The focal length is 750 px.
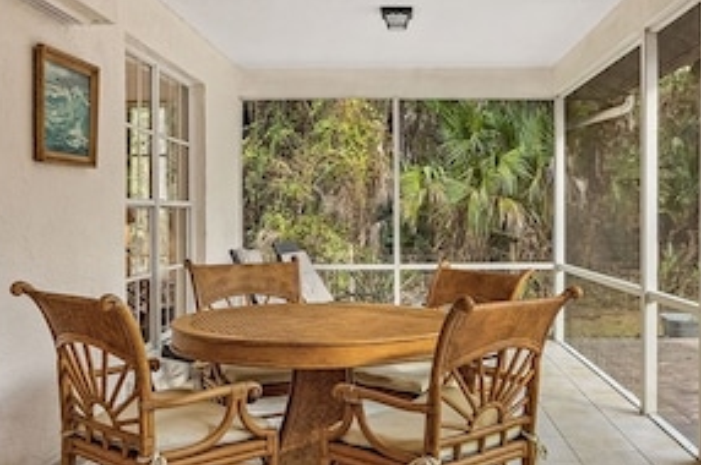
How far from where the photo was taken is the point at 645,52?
169 inches

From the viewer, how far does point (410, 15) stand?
15.8 ft

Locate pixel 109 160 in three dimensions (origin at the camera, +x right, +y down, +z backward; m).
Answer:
(-1.15, -0.35, -3.83)

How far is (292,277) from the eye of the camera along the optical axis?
402 cm

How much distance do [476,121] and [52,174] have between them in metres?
4.35

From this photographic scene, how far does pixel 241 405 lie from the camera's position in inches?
98.5

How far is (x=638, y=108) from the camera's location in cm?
457

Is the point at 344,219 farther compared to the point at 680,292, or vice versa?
the point at 344,219

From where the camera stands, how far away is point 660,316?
4.20 m

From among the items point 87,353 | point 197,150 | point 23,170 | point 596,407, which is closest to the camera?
point 87,353

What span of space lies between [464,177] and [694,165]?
3.32 m

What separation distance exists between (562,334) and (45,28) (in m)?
4.98

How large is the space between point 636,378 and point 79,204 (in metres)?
3.43

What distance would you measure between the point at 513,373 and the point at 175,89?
13.3 ft

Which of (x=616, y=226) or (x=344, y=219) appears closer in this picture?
(x=616, y=226)

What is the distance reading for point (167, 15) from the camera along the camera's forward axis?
4970 millimetres

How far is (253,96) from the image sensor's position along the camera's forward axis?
6.98 meters

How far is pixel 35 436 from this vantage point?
320 cm

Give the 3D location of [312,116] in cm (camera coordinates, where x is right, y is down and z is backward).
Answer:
(-32, -108, -702)

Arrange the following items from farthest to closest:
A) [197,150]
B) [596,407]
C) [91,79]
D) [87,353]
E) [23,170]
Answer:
1. [197,150]
2. [596,407]
3. [91,79]
4. [23,170]
5. [87,353]

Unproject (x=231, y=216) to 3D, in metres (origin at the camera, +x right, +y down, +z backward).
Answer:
(-1.01, -0.14, -6.82)

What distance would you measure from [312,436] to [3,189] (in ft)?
4.79
